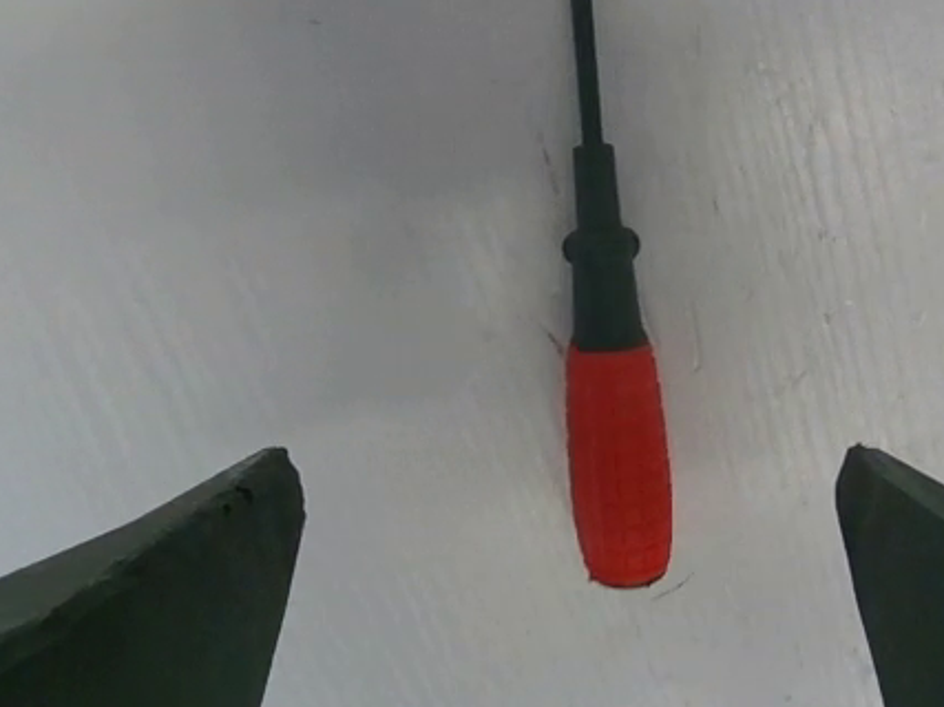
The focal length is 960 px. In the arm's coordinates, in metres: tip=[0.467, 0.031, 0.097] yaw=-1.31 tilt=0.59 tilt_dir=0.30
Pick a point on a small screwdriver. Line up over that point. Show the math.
Small screwdriver: at (615, 442)
Spot straight below the gripper: (582, 347)
Gap right in the picture ~ 0.007 m
Gap up in the picture ~ -0.020 m
Picture right, in the arm's axes = (cos(yaw), sin(yaw)) = (cos(-1.31), sin(-1.31)) = (0.258, -0.966)
Picture up, in the arm's axes = (-sin(yaw), cos(yaw)) = (0.966, 0.258)
Move = gap right * picture right + gap up * picture up = 0.007 * (0.258, -0.966) + (-0.020) * (0.966, 0.258) = (-0.018, -0.012) m
Goal = tip + move = (0.467, 0.031) + (-0.018, -0.012) = (0.449, 0.019) m
Distance to move = sqrt((-0.018)**2 + (-0.012)**2) = 0.022 m
Lined up to begin with (within 0.02 m)? 0.022 >= 0.02, so no
